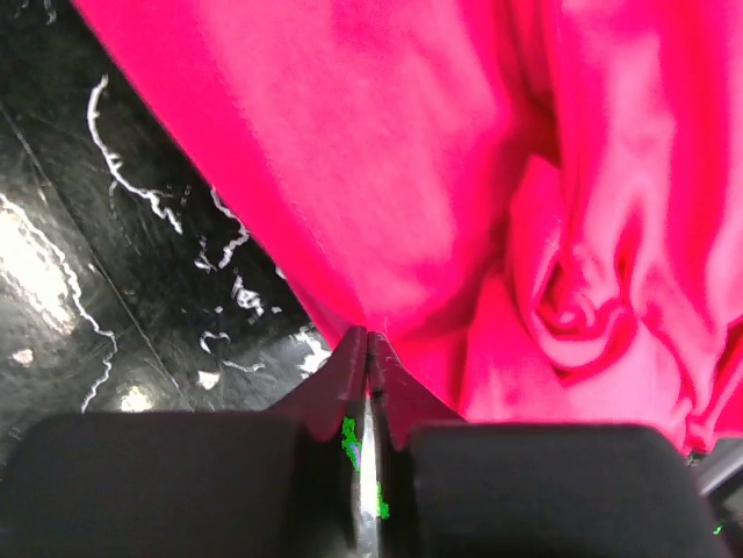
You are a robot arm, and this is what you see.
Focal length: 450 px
- Is the pink cloth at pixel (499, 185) leftward or rightward of the gripper?
= right
- What depth would a depth sensor at the camera report for the pink cloth in metres?
= 0.146
